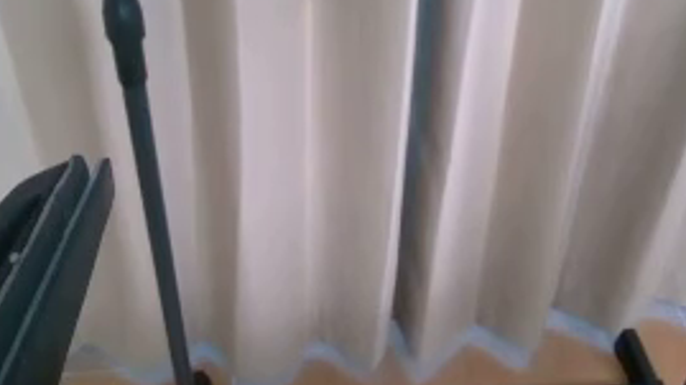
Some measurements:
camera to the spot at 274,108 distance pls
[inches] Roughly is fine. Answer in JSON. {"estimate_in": 42}
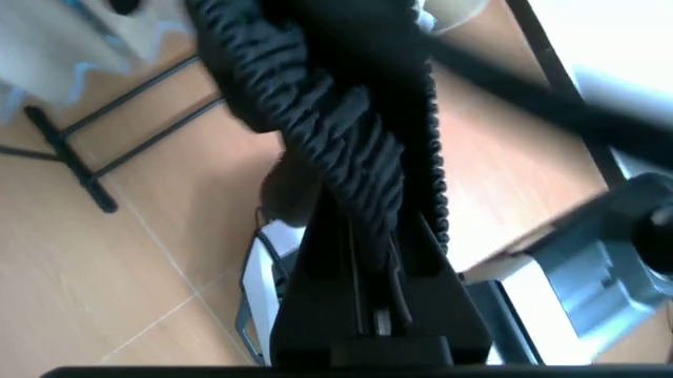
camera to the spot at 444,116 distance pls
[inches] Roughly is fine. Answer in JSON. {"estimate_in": 54}
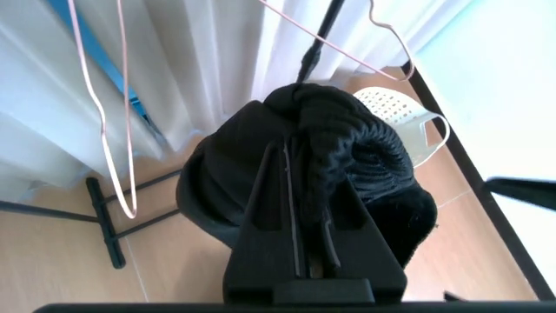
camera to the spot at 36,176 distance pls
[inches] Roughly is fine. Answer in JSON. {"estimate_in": 41}
